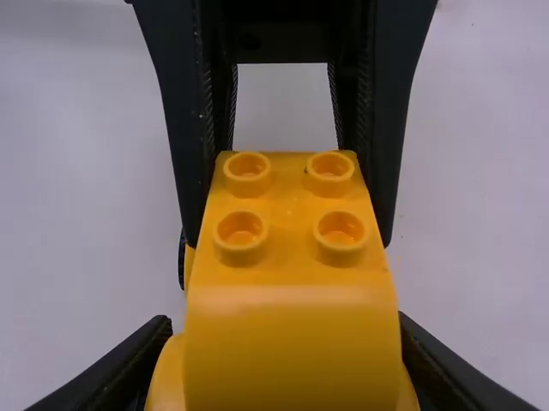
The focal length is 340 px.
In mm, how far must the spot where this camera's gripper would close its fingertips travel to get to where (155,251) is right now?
61

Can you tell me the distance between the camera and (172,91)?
0.070 metres

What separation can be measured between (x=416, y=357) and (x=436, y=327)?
0.051m

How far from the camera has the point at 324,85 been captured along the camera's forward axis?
23.4 centimetres

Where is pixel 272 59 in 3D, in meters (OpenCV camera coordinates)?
(-0.001, -0.057, 0.128)

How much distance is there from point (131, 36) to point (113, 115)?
0.121 metres

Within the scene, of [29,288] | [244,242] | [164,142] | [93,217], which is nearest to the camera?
[244,242]

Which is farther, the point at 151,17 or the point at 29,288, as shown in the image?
the point at 29,288

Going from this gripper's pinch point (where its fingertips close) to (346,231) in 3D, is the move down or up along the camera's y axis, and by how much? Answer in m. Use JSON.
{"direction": "up", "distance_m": 0.030}

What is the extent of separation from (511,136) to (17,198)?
0.877 ft

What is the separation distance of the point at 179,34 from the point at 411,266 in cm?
11.4

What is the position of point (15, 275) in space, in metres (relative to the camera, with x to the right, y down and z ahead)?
(-0.092, 0.023, 0.118)

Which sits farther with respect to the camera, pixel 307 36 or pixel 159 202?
pixel 159 202

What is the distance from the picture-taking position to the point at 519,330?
117 mm

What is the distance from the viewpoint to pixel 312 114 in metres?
0.207

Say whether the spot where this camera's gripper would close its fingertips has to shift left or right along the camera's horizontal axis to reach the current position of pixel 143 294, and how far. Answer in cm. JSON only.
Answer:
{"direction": "left", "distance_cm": 4.7}

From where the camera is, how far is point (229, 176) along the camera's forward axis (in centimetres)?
7.1

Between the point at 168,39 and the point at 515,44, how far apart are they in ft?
1.247

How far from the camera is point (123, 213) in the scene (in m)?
0.141

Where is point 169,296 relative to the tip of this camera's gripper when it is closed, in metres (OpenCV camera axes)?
(-0.038, -0.004, 0.022)

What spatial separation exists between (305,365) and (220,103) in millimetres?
76

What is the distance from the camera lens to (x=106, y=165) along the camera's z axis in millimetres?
161

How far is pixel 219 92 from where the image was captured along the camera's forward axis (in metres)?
0.099

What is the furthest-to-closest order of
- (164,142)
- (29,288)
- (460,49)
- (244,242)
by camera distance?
(460,49)
(164,142)
(29,288)
(244,242)

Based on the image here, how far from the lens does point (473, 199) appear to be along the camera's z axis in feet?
0.533

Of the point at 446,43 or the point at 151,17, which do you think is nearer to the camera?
the point at 151,17

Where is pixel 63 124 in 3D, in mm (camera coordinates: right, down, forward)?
(-116, -47, 182)
